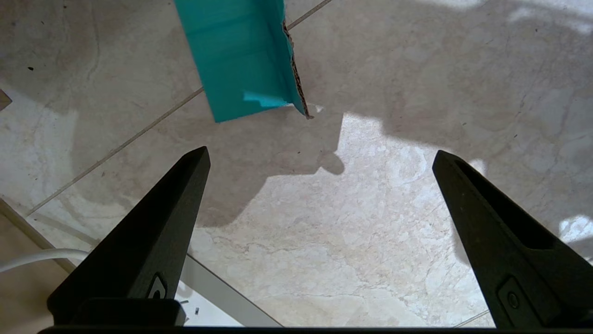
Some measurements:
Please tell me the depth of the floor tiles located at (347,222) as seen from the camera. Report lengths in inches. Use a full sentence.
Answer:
In this image, the depth of the floor tiles located at (347,222) is roughly 10.8in.
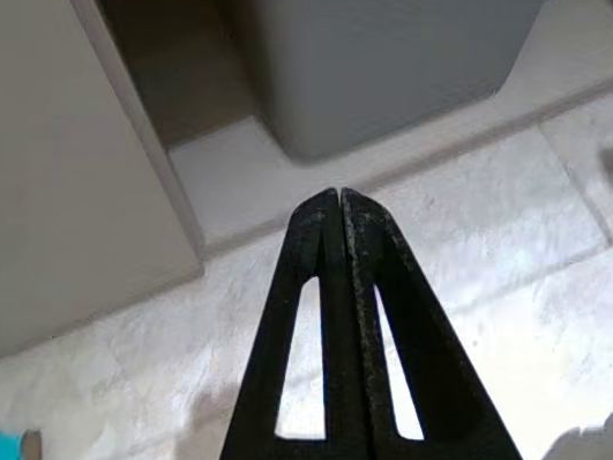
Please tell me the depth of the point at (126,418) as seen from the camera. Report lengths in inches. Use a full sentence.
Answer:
In this image, the depth of the point at (126,418) is roughly 26.8in.
